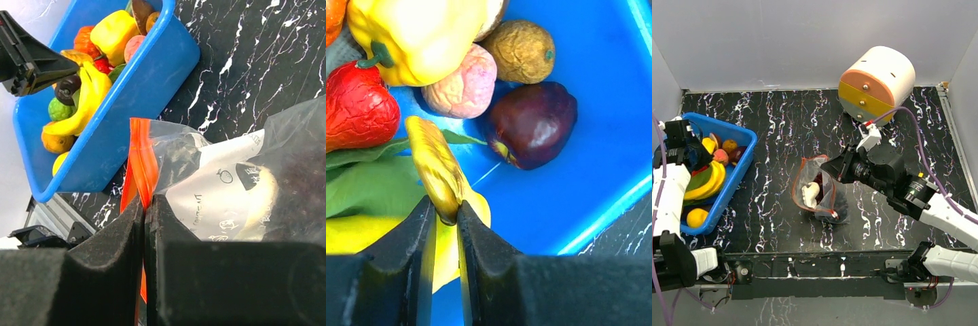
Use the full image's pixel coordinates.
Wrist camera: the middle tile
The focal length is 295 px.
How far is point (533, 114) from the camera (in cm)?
23.2
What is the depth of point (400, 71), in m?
0.193
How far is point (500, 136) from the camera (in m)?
0.243
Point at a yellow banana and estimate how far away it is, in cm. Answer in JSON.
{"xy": [436, 163], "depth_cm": 13.3}
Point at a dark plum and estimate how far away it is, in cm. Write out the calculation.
Pixel: (531, 122)
Endpoints: (500, 155), (566, 90)
Apparent span = sqrt((566 - 500)^2 + (155 - 90)^2) = 93 px
Actual span: about 7.8 cm
Depth = focal length * actual span / apparent span = 295 * 7.8 / 93 = 24.7 cm
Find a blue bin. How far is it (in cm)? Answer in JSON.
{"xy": [643, 102], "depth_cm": 20.6}
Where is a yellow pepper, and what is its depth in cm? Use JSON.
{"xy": [419, 37], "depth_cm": 17.4}
